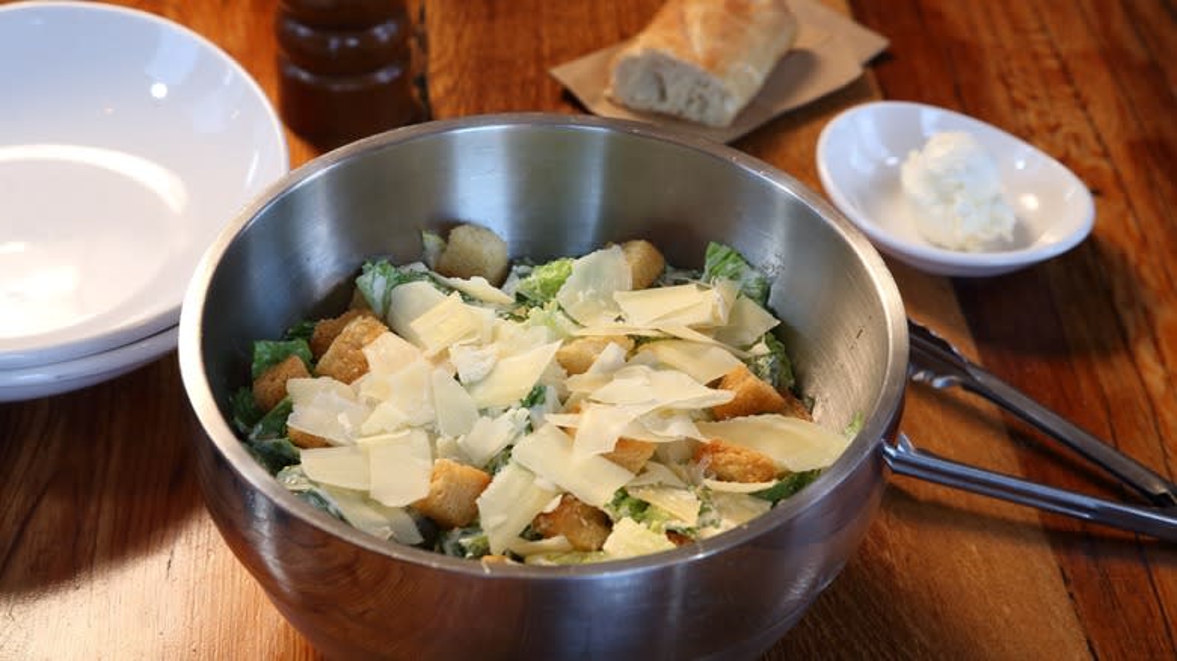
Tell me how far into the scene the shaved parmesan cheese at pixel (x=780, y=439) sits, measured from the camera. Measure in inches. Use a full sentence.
The estimated depth of the shaved parmesan cheese at pixel (x=780, y=439) from the camera is 24in.
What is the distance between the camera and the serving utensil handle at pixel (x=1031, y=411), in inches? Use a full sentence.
From where the picture was taken, the serving utensil handle at pixel (x=1031, y=411) is about 29in away.
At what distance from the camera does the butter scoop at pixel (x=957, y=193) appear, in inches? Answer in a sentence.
The distance from the camera to the butter scoop at pixel (x=957, y=193) comes out to 33in.
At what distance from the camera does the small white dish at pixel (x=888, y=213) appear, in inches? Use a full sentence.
Looking through the camera, the small white dish at pixel (x=888, y=213) is about 34in away.
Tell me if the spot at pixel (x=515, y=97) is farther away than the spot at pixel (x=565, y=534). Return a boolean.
true
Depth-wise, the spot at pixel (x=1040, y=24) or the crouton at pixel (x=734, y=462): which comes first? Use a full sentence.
Of the crouton at pixel (x=734, y=462) and the spot at pixel (x=1040, y=24), the one nearer the lens is the crouton at pixel (x=734, y=462).
